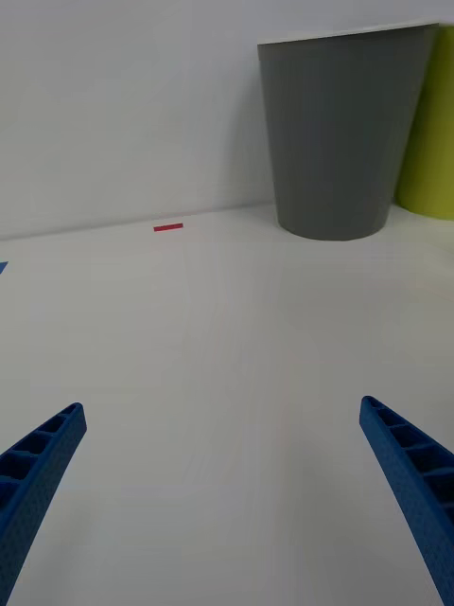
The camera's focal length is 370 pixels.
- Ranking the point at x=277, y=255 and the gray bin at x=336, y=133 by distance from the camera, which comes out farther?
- The point at x=277, y=255 is farther.
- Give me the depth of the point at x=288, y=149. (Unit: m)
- About 0.450 m from the camera.
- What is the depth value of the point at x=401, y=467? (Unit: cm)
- The camera is 11.3 cm from the point at x=401, y=467.
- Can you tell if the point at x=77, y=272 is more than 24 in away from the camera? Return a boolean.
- false
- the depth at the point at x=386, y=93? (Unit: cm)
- Approximately 39.4 cm.
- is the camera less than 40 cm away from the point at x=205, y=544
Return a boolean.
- true
